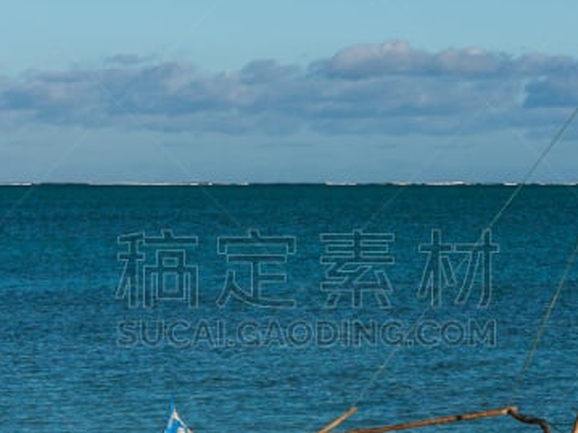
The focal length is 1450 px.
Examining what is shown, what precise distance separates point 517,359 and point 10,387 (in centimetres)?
1430

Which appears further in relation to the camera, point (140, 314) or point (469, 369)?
point (140, 314)

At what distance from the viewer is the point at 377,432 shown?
80.5ft

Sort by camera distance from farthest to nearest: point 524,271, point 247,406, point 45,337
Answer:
1. point 524,271
2. point 45,337
3. point 247,406

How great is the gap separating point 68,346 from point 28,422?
13158 mm

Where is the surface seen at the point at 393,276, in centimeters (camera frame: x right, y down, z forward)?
(540, 308, 7457)

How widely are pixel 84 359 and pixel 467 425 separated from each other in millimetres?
14417

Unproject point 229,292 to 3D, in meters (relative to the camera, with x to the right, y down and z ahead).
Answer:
(-2.73, 3.47, 66.20)

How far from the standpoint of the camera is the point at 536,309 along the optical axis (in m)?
54.4

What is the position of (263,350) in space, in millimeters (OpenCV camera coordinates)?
(-766, 3971, 42863)

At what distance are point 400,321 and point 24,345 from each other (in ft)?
47.2

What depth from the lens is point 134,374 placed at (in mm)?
38259

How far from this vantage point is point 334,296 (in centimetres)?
6207

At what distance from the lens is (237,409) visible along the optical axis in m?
32.9

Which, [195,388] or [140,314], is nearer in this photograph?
[195,388]

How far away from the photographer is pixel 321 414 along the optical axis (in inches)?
1279

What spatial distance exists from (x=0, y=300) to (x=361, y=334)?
739 inches

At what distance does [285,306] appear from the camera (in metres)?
58.7

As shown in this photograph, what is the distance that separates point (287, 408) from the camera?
33161 mm

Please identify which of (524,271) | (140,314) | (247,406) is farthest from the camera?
(524,271)

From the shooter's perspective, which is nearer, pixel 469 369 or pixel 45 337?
pixel 469 369

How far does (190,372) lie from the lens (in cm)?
3837

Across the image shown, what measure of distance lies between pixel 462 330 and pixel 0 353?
51.3ft
